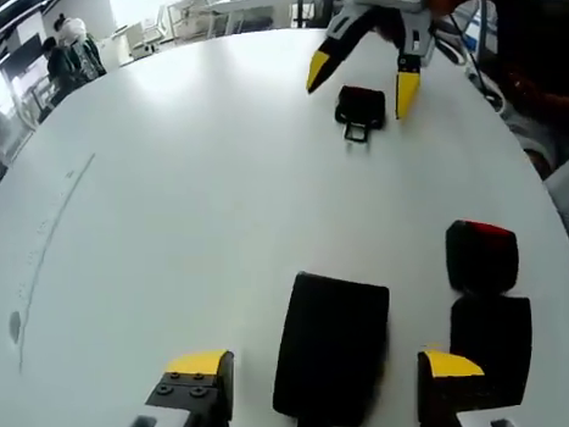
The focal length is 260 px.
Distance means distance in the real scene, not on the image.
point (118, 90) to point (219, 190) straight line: 48.6 cm
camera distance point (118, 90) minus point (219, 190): 23.6 cm
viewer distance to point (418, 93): 29.8 cm
